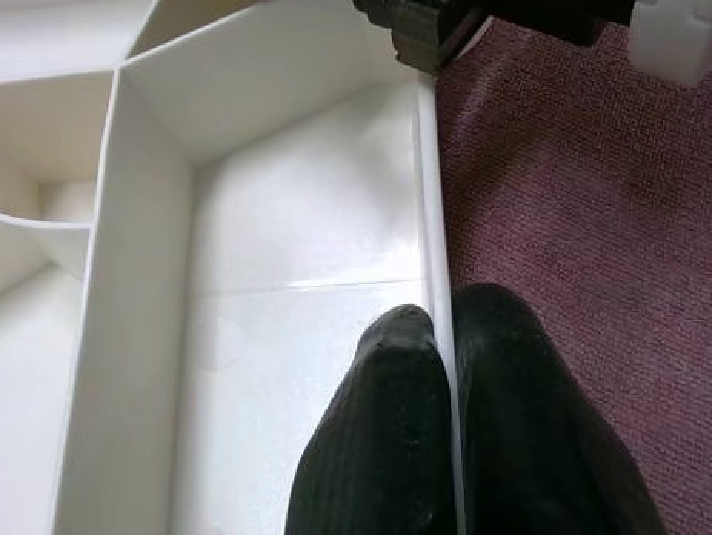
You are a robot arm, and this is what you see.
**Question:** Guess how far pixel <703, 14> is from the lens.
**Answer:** About 7.6 centimeters

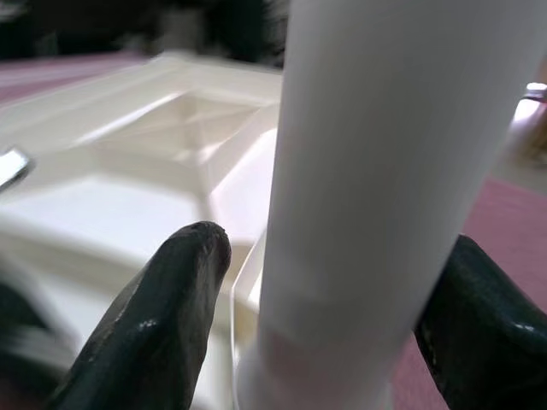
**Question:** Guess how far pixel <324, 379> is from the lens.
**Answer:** About 7.5 centimeters

